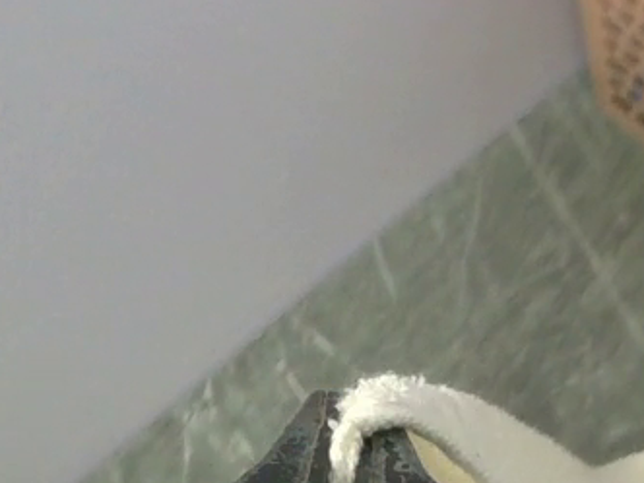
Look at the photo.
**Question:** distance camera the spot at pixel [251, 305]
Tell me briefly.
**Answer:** 681 millimeters, roughly.

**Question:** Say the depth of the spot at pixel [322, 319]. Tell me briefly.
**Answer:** About 678 millimeters from the camera.

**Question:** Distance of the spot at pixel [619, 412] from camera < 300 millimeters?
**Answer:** no

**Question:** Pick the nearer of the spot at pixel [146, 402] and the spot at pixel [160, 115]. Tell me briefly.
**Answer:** The spot at pixel [160, 115], I think.

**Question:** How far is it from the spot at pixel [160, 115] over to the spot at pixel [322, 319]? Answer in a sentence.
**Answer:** It's about 224 millimeters.

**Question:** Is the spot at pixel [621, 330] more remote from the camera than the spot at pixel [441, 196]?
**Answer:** no

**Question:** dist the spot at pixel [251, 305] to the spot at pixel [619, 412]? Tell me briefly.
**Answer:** approx 298 millimeters

